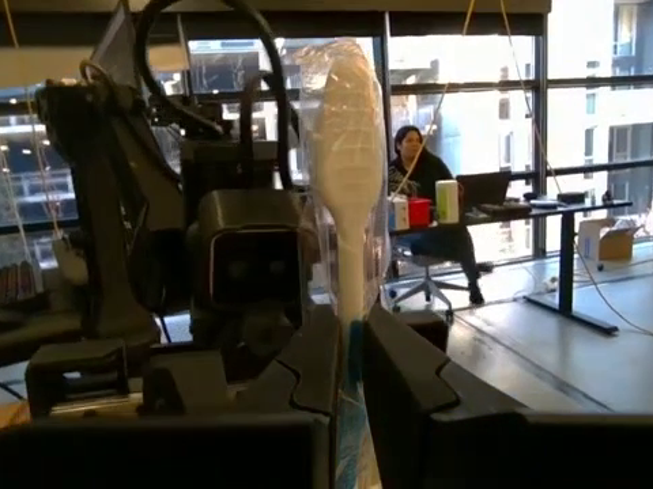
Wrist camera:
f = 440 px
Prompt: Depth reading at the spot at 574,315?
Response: About 295 centimeters.

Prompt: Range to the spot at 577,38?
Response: About 389 centimeters.

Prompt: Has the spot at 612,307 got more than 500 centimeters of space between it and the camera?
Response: No.

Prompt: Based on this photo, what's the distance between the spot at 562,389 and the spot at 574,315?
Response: About 95 centimeters.

